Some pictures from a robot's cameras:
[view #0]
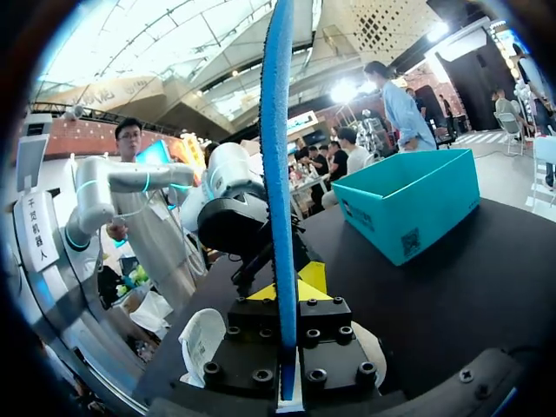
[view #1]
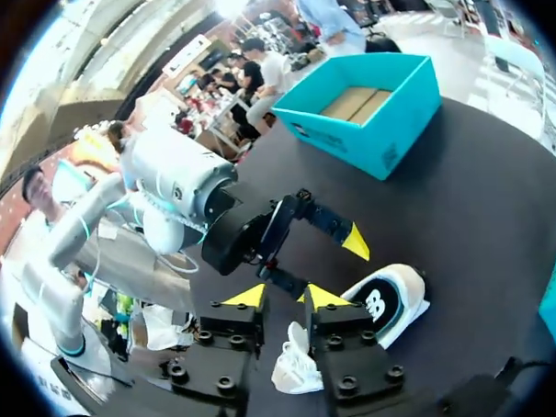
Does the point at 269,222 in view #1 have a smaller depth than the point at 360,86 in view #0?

Yes

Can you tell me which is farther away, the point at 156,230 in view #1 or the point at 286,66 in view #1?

point at 286,66 in view #1

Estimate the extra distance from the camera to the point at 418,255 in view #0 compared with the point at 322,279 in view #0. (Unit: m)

0.109

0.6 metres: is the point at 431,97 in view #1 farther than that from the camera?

No

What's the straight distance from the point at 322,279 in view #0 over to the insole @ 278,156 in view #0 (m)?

0.152

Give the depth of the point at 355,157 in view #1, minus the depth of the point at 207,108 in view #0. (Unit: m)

-4.908

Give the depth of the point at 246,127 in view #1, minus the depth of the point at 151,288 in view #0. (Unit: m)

1.002

